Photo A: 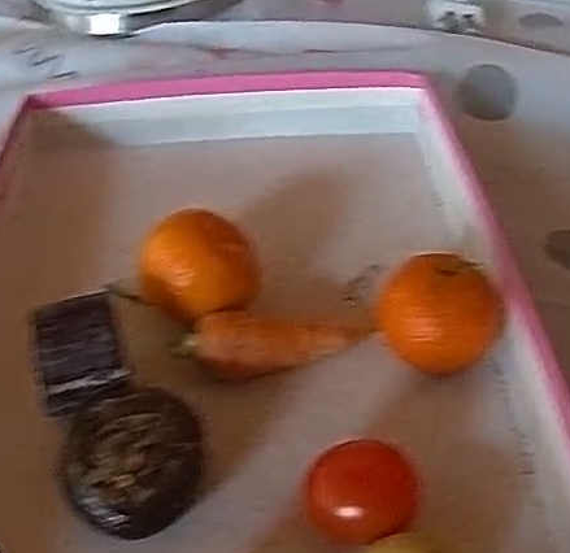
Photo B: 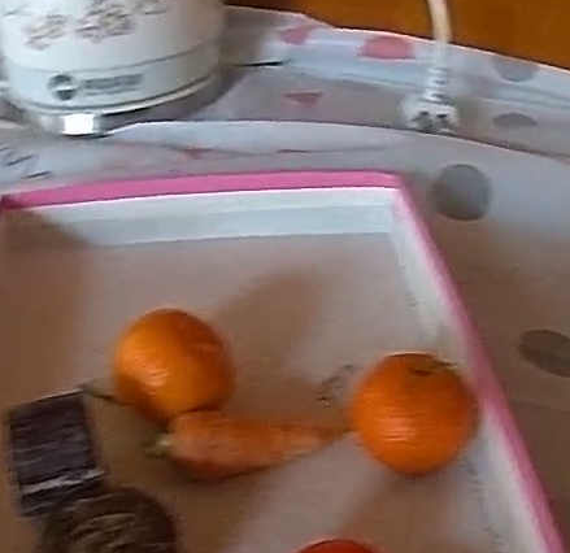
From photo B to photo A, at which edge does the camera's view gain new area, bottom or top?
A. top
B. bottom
B.
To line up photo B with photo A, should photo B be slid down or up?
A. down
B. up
B.
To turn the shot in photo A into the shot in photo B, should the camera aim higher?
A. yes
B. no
A.
